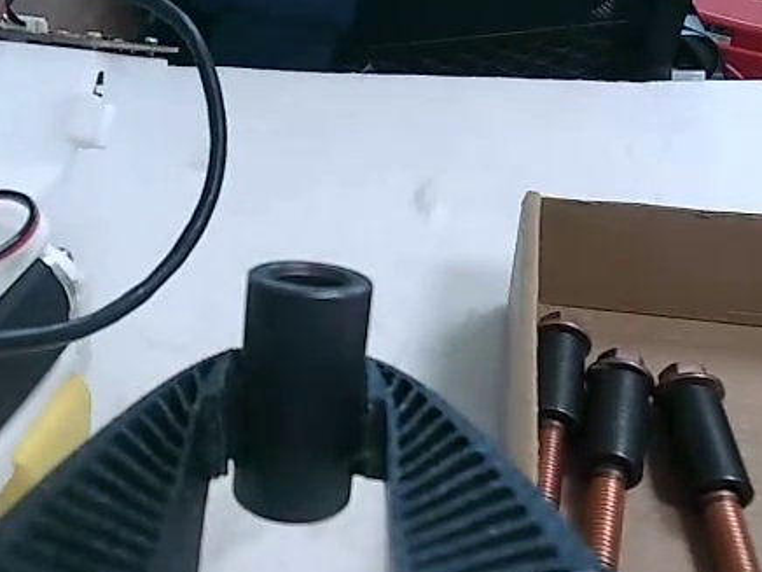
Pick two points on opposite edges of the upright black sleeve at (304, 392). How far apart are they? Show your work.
Physical span: about 2.1 cm
Edge pixels: (238, 387), (367, 398)
Span in the image = sqrt((367 - 238)^2 + (398 - 387)^2) = 129 px
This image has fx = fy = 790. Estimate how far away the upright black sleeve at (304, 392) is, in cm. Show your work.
Depth = focal length * physical span / span in the image = 790 * 2.1 / 129 = 12.9 cm
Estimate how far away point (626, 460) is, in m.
0.221
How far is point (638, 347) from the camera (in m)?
0.273
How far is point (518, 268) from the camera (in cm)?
24.6
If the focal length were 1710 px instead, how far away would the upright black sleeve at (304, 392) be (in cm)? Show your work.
Depth = focal length * physical span / span in the image = 1710 * 2.1 / 129 = 27.8 cm
